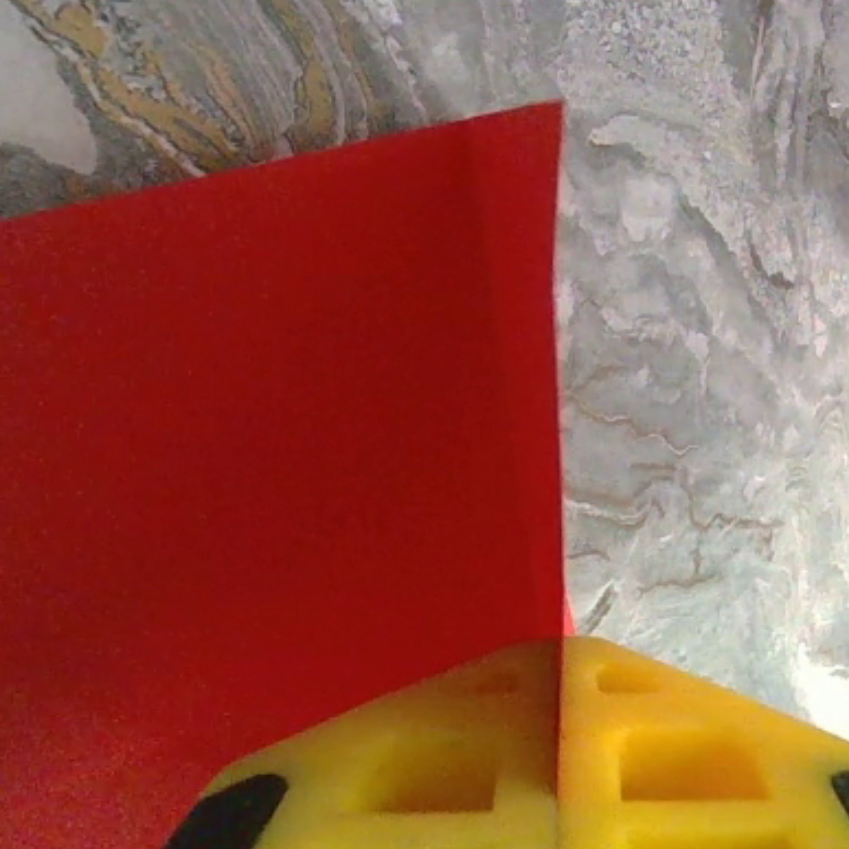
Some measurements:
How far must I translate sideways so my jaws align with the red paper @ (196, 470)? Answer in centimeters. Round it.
Left by 4 centimeters.
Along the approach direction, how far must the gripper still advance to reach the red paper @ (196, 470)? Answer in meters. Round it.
About 0.02 meters.
